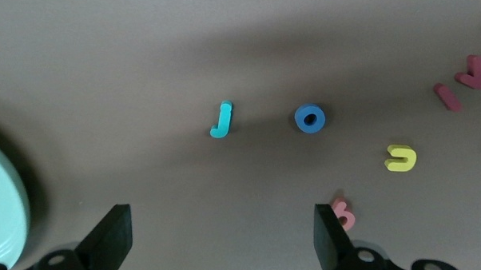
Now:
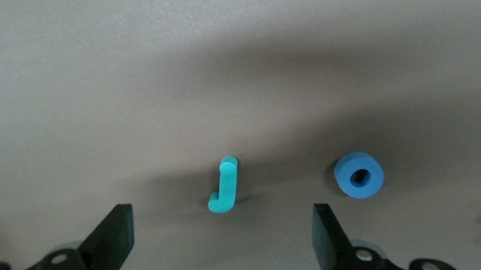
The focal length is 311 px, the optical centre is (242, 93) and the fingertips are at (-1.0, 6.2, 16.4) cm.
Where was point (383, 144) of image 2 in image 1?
[327, 98]
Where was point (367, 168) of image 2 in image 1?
[315, 113]
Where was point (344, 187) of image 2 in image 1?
[300, 125]
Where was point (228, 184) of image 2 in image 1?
[224, 119]
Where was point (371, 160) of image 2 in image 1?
[317, 108]
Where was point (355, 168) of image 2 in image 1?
[308, 113]
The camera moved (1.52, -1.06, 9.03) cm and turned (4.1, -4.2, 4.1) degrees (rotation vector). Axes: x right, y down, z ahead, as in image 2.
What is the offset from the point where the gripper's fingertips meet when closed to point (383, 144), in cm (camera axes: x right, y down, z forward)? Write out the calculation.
In image 1: (327, 98)
Lens distortion: small
Without the rotation = (327, 98) rotated by (-4.1, 4.2, -4.1) degrees = (353, 114)
Parallax in x = 353 - 383 = -30 px
Pixels from centre = 353 - 242 = 111 px
Depth = (focal length · move right - pixels from centre · move ahead) / parallax = (311 · 1.52 - 111 · 9.03) / (-30) = (472.72 - 1002.33) / (-30) = -529.61 / (-30) = 17.7 cm
Right of the camera = (x - centre x) · depth / focal length = (383 - 242) · 17.7 / 311 = 8.0 cm
Down from the camera = (y - centre y) · depth / focal length = (144 - 93) · 17.7 / 311 = 2.9 cm
From the fingertips = (right, down, depth) - fingertips = (8.0, 2.9, 17.7) - (-1.0, 6.2, 16.4) = (9.0, -3.3, 1.3) cm
Between the fingers? no
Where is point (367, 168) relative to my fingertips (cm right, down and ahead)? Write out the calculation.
In image 1: (315, 113)
Lens distortion: small
Without the rotation = (315, 113) rotated by (-4.1, 4.2, -4.1) degrees = (342, 130)
Parallax in y = 130 - 168 = -38 px
Pixels from centre = 130 - 93 = 37 px
Depth = (focal length · move down - pixels from centre · move ahead) / parallax = (311 · (-1.06) - 37 · 9.03) / (-38) = (-329.66 - 334.11) / (-38) = -663.77 / (-38) = 17.5 cm
Right of the camera = (x - centre x) · depth / focal length = (367 - 242) · 17.5 / 311 = 7.0 cm
Down from the camera = (y - centre y) · depth / focal length = (168 - 93) · 17.5 / 311 = 4.2 cm
From the fingertips = (right, down, depth) - fingertips = (7.0, 4.2, 17.5) - (-1.0, 6.2, 16.4) = (8.0, -2.0, 1.1) cm
Between the fingers? no
